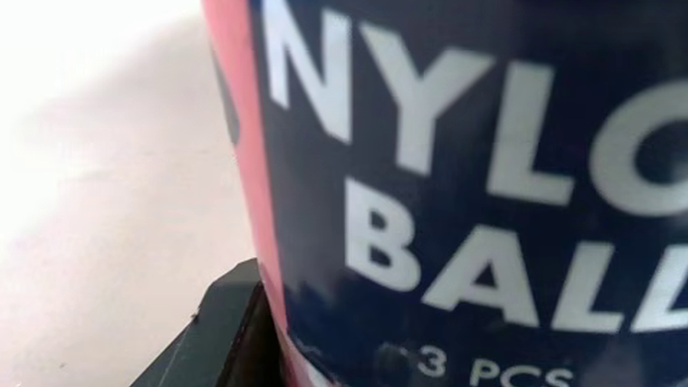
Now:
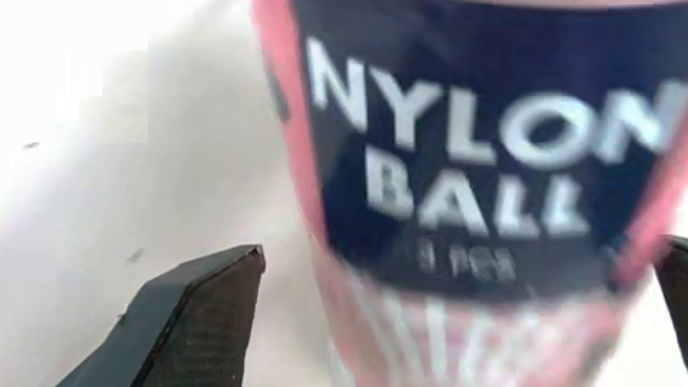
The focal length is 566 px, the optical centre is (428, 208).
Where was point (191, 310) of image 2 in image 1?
on the gripper
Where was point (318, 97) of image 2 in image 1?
moved
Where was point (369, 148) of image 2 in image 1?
moved
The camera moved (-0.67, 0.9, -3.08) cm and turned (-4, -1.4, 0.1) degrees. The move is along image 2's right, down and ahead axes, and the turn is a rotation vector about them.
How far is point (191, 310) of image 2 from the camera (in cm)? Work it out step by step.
In image 1: it moves with the camera, so can't triangulate
Estimated depth: about 7.3 cm
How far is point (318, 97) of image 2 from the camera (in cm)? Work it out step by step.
In image 1: it moved, so can't triangulate
Estimated depth: about 6.5 cm
